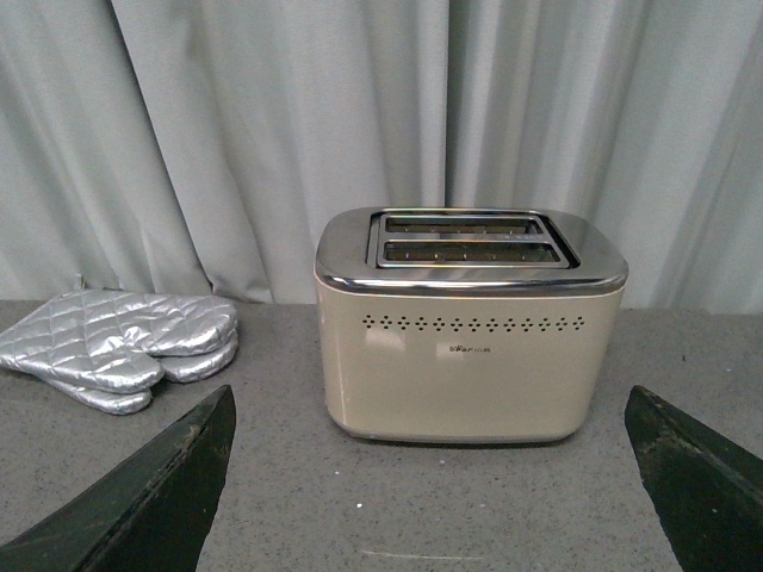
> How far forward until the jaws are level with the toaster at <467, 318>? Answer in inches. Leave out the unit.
8.6
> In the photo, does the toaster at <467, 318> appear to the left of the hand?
no
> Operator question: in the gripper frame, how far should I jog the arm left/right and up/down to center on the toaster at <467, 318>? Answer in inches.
right 2.2, down 4.9
